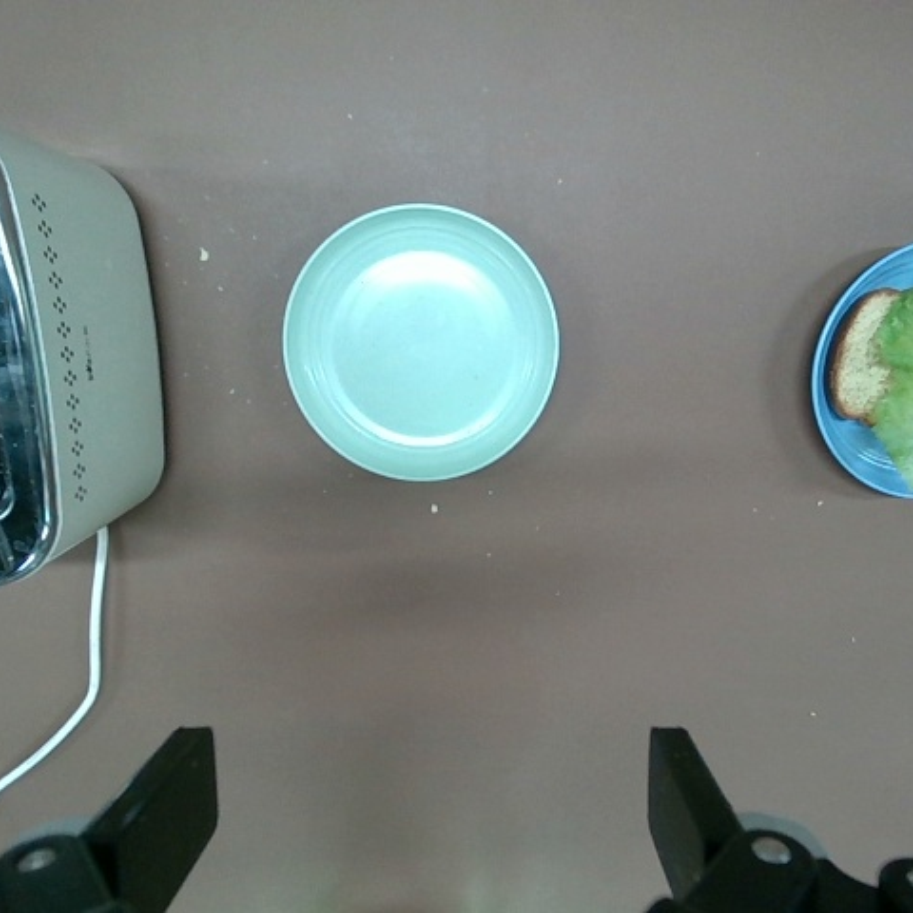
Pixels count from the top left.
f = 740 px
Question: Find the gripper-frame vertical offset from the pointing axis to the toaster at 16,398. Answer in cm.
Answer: up: 7.7 cm

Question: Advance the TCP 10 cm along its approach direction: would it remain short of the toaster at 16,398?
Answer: yes

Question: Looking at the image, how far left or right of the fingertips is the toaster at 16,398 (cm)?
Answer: left: 22.6 cm

